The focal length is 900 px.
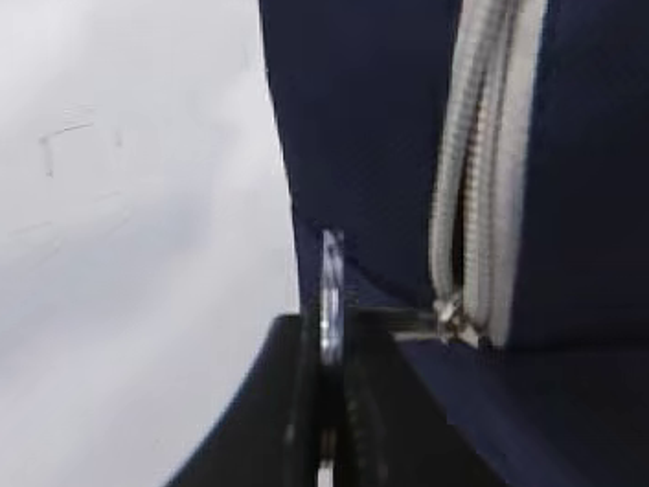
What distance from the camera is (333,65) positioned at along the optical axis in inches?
5.76

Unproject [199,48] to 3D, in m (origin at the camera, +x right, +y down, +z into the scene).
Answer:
(-0.061, -0.095, 0.434)

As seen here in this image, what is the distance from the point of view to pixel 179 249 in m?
0.34

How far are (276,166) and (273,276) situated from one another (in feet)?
0.20

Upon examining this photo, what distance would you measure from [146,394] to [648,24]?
0.715ft

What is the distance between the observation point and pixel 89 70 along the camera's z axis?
43.7cm

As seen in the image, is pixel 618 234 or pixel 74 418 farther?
pixel 74 418

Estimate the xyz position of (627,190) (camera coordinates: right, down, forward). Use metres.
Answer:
(0.044, -0.008, 0.130)

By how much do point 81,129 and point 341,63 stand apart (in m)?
0.28

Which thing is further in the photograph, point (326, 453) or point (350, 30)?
point (350, 30)

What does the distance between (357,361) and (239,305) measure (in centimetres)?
21.2

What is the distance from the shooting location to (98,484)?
273 mm

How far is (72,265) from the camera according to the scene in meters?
0.34

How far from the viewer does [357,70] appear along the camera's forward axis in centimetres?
14.4

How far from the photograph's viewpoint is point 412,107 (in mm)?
141

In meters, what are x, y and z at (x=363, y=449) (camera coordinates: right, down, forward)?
(0.004, 0.019, 0.086)

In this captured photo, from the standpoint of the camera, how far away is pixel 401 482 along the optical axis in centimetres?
8.0

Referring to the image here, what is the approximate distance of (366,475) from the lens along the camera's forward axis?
0.268 feet

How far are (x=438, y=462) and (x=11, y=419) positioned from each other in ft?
0.79

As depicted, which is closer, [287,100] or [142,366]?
[287,100]

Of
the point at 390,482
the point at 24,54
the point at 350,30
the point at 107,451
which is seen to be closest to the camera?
the point at 390,482

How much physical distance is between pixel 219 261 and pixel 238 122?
83mm

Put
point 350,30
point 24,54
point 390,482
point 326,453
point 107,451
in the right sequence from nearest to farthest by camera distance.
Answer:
point 390,482 < point 326,453 < point 350,30 < point 107,451 < point 24,54
